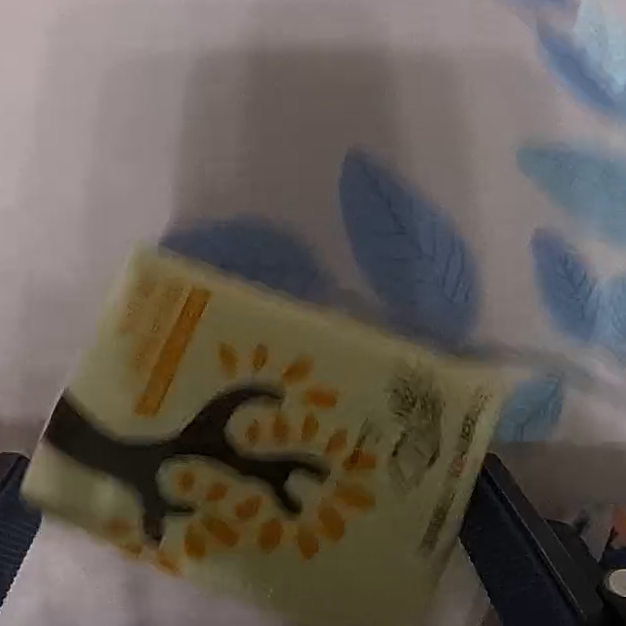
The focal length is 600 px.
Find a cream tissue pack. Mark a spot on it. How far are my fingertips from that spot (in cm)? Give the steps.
Where the fingertips would meet: pixel (252, 463), depth ≈ 12.9 cm
Cream tissue pack: pixel (272, 450), depth ≈ 9.1 cm
Ahead = object depth - fingertip depth = 9.1 - 12.9 = -3.8 cm
Right of the fingertips ≈ 0.3 cm
Down from the fingertips ≈ -1.3 cm
Distance = √(ahead² + right² + down²) = √((-3.8)² + 0.3² + (-1.3)²) = 4.0 cm
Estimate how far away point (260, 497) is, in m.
0.09
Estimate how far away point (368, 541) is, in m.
0.09
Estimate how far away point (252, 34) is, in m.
0.14
